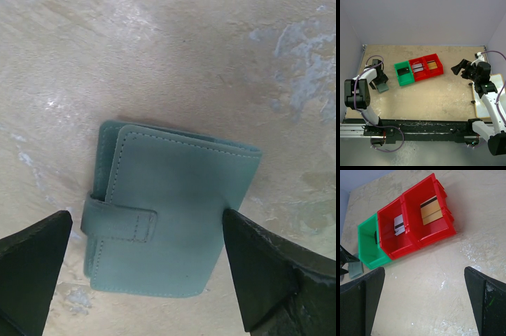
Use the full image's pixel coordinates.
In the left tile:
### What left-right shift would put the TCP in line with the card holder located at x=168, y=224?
Best guess: 1.2 cm to the right.

